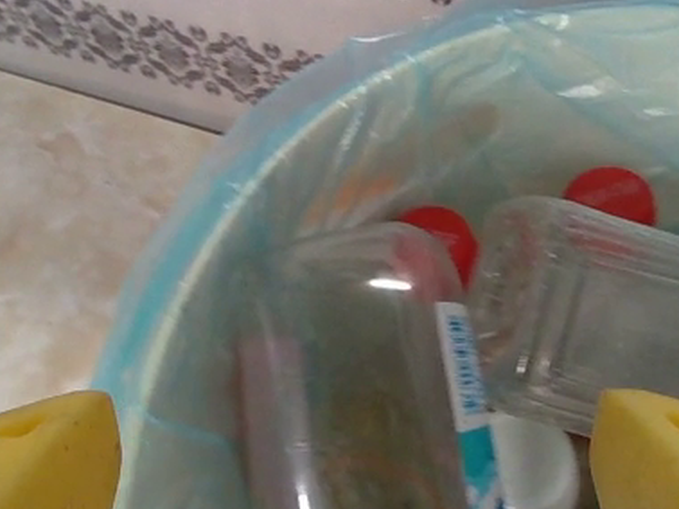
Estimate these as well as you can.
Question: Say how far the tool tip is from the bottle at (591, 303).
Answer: 5.4 inches, roughly.

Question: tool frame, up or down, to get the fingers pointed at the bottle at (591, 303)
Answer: Shift down.

